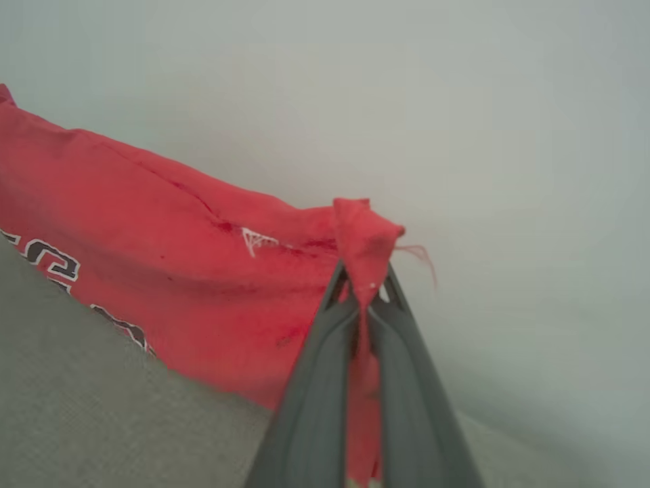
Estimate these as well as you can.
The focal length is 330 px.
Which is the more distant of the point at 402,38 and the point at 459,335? point at 459,335
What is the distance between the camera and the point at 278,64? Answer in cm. 32.5
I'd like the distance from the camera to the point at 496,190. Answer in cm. 28.2
